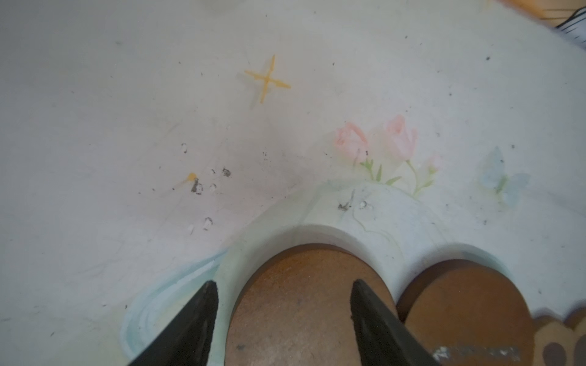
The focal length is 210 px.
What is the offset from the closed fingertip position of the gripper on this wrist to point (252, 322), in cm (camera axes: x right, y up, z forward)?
(-1.8, -2.8, 2.5)

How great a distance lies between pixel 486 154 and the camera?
6.29 inches

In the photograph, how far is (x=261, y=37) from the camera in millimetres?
136

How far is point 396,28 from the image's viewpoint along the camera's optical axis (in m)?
0.15

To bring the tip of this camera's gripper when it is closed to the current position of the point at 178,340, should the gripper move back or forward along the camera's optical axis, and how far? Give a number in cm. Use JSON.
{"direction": "back", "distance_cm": 3.0}

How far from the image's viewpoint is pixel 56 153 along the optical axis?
117mm

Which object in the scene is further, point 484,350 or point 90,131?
point 484,350

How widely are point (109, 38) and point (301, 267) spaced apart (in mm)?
172

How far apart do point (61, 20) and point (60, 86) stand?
1.41 inches

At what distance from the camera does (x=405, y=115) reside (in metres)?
0.15

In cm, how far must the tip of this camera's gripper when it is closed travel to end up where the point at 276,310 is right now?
3.5

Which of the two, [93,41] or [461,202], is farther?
[461,202]

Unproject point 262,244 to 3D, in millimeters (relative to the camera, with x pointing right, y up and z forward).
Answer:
(-15, -41, 132)

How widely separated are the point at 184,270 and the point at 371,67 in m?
0.18

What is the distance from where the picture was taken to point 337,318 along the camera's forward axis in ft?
0.41

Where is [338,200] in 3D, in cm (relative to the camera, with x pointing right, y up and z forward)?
(3.6, -1.5, 14.1)

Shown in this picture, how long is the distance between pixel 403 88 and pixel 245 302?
0.17 meters

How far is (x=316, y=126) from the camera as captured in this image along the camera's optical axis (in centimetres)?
14.0

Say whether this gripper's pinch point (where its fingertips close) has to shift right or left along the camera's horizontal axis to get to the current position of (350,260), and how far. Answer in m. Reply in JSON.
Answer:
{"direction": "right", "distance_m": 0.041}

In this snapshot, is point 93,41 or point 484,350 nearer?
point 93,41

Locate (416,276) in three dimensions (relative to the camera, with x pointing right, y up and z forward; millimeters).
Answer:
(94, -67, 147)

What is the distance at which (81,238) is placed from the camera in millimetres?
118

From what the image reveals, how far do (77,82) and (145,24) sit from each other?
5.1 centimetres

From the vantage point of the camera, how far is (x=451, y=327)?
13.8 centimetres

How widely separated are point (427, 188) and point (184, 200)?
168 millimetres
